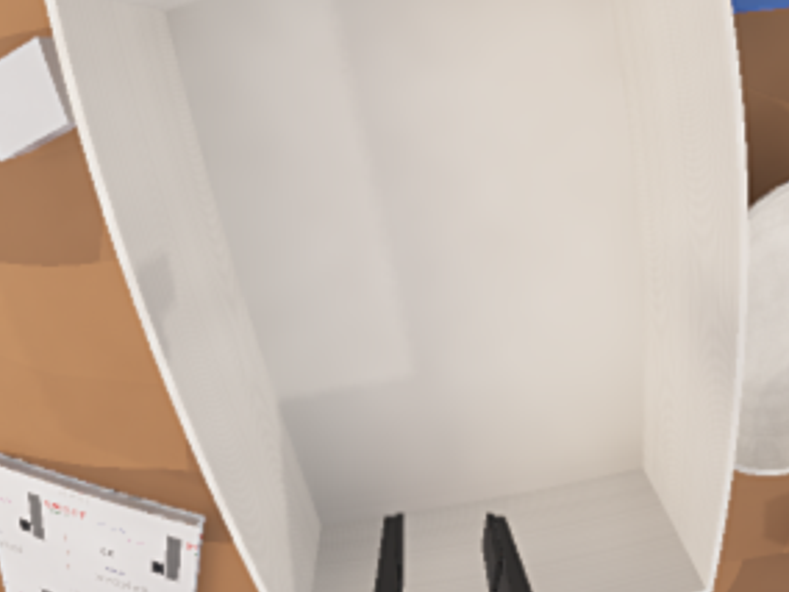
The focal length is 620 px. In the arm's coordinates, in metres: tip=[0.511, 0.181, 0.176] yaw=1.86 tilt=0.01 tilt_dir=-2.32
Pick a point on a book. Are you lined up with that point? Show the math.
Book: at (95, 576)
Spot straight below the gripper: (422, 323)
Error right in the picture ≈ -0.177 m
Error up in the picture ≈ -0.153 m
Picture right, in the arm's axes = (cos(yaw), sin(yaw)) = (cos(1.86), sin(1.86)) = (-0.285, 0.958)
Picture up, in the arm's axes = (-sin(yaw), cos(yaw)) = (-0.958, -0.285)
Move = error right × picture right + error up × picture up = -0.177 × (-0.285, 0.958) + (-0.153) × (-0.958, -0.285) = (0.197, -0.126) m
Goal = tip + move = (0.511, 0.181) + (0.197, -0.126) = (0.708, 0.055) m
Distance to move = √(0.197² + (-0.126)²) = 0.234 m
Lined up (within 0.02 m)? 0.234 ≥ 0.02, so no
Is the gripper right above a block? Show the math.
Block: at (26, 98)
Spot straight below the gripper: (422, 323)
Error right in the picture ≈ -0.148 m
Error up in the picture ≈ 0.097 m
Picture right, in the arm's axes = (cos(yaw), sin(yaw)) = (cos(1.86), sin(1.86)) = (-0.285, 0.958)
Picture up, in the arm's axes = (-sin(yaw), cos(yaw)) = (-0.958, -0.285)
Move = error right × picture right + error up × picture up = -0.148 × (-0.285, 0.958) + 0.097 × (-0.958, -0.285) = (-0.051, -0.169) m
Goal = tip + move = (0.511, 0.181) + (-0.051, -0.169) = (0.460, 0.012) m
Distance to move = √((-0.051)² + (-0.169)²) = 0.177 m
Lined up (within 0.02 m)? 0.177 ≥ 0.02, so no
